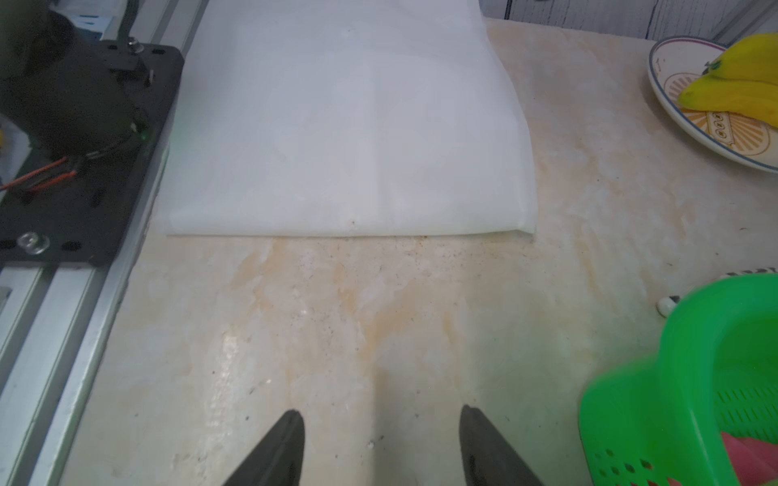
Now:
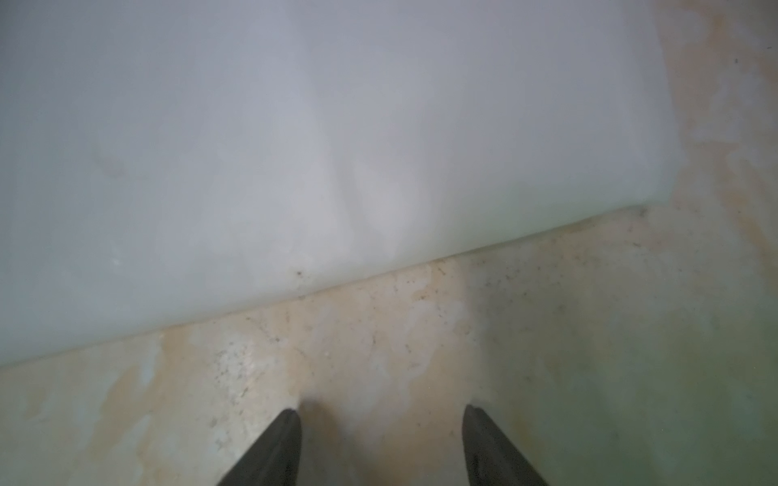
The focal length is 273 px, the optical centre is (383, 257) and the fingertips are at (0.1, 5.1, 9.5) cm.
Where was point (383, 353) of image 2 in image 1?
[384, 275]
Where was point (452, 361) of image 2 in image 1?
[418, 287]
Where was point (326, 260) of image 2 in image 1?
[367, 219]
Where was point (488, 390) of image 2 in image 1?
[434, 304]
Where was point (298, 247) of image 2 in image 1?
[355, 209]
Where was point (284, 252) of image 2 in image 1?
[348, 210]
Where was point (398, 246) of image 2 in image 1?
[402, 221]
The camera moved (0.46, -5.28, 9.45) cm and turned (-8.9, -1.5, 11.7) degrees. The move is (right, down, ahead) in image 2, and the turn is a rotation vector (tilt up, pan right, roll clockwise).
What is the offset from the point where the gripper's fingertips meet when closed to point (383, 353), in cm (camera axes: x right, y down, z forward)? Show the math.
Match in image 1: (384, 275)
Lens distortion: small
Corrected for the turn = (384, 275) rotated by (8.9, 1.5, -11.7) degrees = (390, 231)
Parallax in y = 231 - 353 = -122 px
Pixels from centre = 231 - 257 = -26 px
Depth = (focal length × move down - pixels from centre × move ahead) / parallax = (273 × (-5.28) - (-26) × 9.45) / (-122) = (-1441.44 - (-245.7)) / (-122) = -1195.74 / (-122) = 9.8 cm
Right of the camera ≈ 0.0 cm
Down from the camera ≈ 3.2 cm
Offset = (right, down, depth) - fingertips = (0.0, 3.2, 9.8) - (0.1, 5.1, 9.5) = (-0.1, -1.9, 0.3) cm
Would the fingertips close on that exact spot? maybe
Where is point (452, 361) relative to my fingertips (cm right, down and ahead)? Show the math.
Match in image 1: (418, 287)
Lens distortion: small
Corrected for the turn = (418, 287) rotated by (8.9, 1.5, -11.7) degrees = (426, 236)
Parallax in y = 236 - 361 = -125 px
Pixels from centre = 236 - 257 = -21 px
Depth = (focal length × move down - pixels from centre × move ahead) / parallax = (273 × (-5.28) - (-21) × 9.45) / (-125) = (-1441.44 - (-198.45)) / (-125) = -1242.99 / (-125) = 9.9 cm
Right of the camera ≈ 2.5 cm
Down from the camera ≈ 3.5 cm
Offset = (right, down, depth) - fingertips = (2.5, 3.5, 9.9) - (0.1, 5.1, 9.5) = (2.4, -1.6, 0.4) cm
Would the fingertips close on that exact spot? maybe
